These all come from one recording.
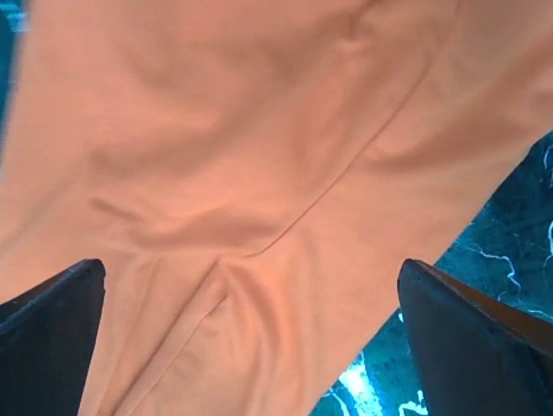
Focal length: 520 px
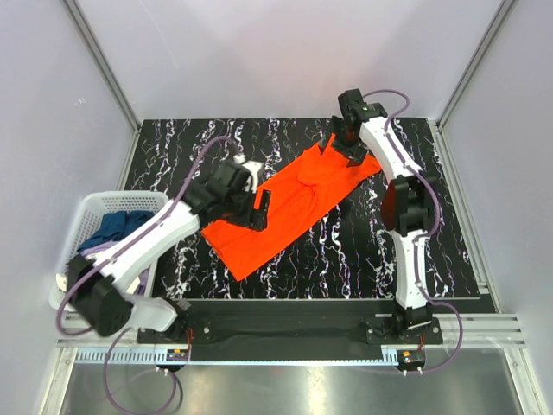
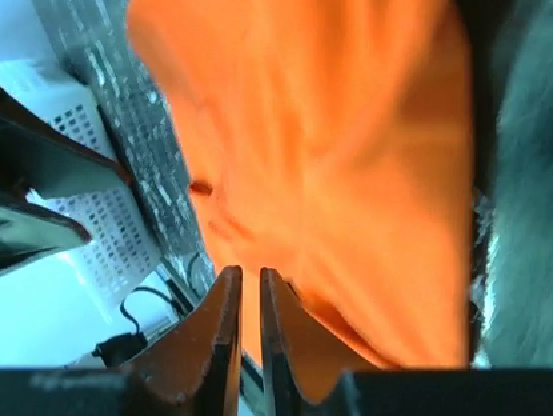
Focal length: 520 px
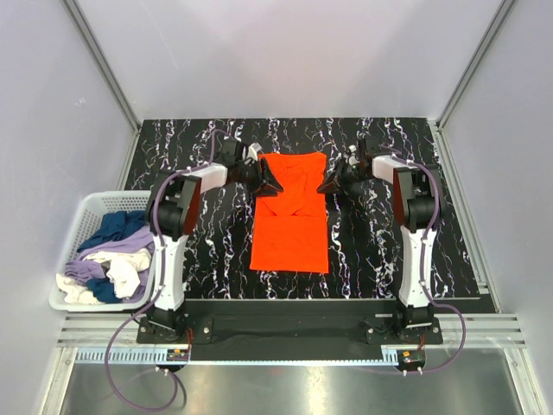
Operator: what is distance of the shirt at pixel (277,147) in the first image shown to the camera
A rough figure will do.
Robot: Roughly 239mm from the viewpoint.
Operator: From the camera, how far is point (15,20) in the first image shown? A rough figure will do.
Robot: It's 243mm away.
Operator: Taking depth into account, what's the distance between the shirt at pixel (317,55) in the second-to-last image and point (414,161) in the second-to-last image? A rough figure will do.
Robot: That's roughly 42mm.
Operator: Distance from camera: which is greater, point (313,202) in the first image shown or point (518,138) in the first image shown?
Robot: The more distant is point (313,202) in the first image shown.
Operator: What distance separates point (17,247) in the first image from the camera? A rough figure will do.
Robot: That's 309mm.
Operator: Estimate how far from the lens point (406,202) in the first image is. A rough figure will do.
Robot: Looks like 230mm.
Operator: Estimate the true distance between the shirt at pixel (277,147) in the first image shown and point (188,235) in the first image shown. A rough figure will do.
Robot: It comes to 73mm.
